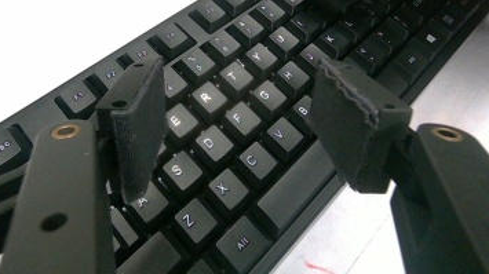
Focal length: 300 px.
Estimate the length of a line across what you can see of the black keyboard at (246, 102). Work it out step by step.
Real size: about 13.1 cm
Endpoints: (187, 7), (317, 215)
Size in the image = sqrt((317 - 187)^2 + (215 - 7)^2) = 245 px
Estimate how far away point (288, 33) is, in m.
0.169
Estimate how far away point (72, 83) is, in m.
0.146
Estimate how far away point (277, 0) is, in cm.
18.2
